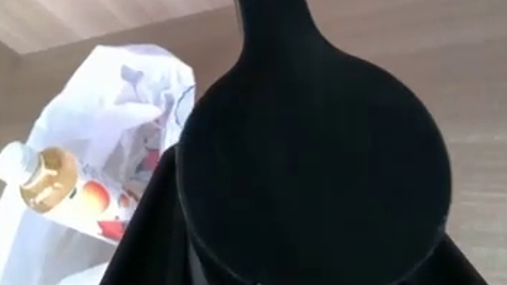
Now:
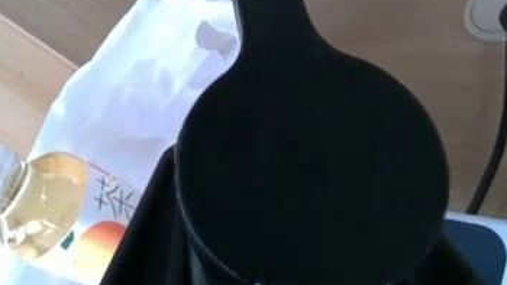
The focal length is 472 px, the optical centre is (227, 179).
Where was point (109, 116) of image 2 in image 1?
[73, 127]
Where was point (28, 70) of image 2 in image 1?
out of view
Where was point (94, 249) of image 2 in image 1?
[87, 200]
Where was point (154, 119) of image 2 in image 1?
[98, 126]
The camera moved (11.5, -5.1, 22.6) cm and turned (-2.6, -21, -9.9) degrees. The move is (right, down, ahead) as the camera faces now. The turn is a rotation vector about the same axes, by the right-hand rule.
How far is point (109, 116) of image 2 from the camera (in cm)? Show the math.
Same point in image 1: (73, 127)
Lens distortion: small
With the camera's turn undone = (73, 127) rotated by (2.6, 21, 9.9) degrees = (262, 98)
Shift in x = 262 − 109 = 153 px
Pixels from centre = 262 − 227 = 35 px
Depth = (focal length × move right − pixels from centre × move ahead) / shift = (472 × 11.5 − 35 × 22.6) / 153 = (5428 − 791) / 153 = 4637 / 153 = 30.3 cm
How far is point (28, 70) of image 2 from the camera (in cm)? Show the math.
Same point in image 1: out of view, so can't triangulate
Depth ≈ 65.5 cm
